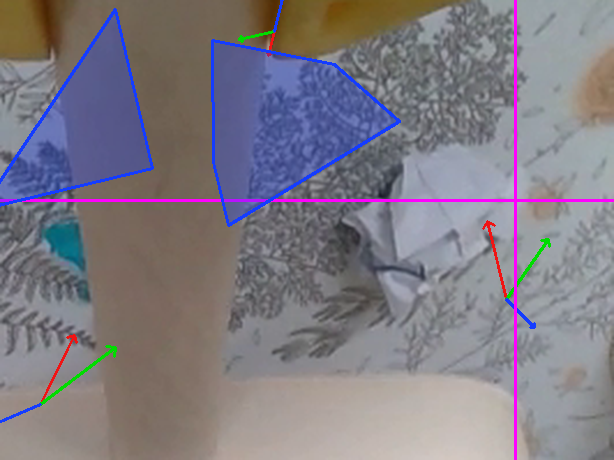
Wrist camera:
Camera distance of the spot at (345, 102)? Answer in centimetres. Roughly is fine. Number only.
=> 33
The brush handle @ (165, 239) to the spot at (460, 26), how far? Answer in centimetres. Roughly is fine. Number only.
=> 25
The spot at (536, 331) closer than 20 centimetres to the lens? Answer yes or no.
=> No.
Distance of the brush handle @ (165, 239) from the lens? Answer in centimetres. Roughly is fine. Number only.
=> 11
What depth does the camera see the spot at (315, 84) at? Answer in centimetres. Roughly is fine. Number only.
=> 32
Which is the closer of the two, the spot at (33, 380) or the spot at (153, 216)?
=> spot at (153, 216)
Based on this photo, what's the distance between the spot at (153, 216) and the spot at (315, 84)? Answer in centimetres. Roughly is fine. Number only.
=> 23
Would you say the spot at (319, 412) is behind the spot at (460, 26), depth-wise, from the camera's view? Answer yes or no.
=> No.
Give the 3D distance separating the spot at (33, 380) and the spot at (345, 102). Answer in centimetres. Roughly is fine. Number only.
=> 16
